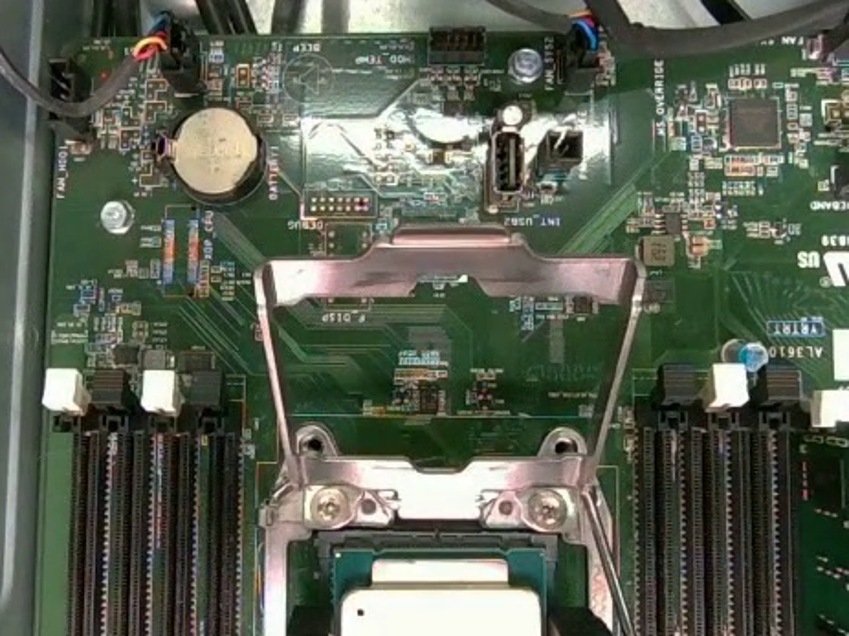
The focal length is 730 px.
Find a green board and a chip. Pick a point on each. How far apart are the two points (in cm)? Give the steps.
Green board: at (706, 173), depth ≈ 16.4 cm
Chip: at (756, 127), depth ≈ 16.4 cm
Offset across the image ≈ 1.5 cm
Depth offset = 16.4 - 16.4 = 0.0 cm
Distance = sqrt(offset across the image^2 + depth offset^2) = sqrt(1.5^2 + 0.0^2) = 1.5 cm
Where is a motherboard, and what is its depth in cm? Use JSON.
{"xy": [776, 429], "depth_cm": 14.9}
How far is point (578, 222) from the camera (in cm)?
16.4
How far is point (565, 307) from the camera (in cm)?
16.3
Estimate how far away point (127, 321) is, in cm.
16.7
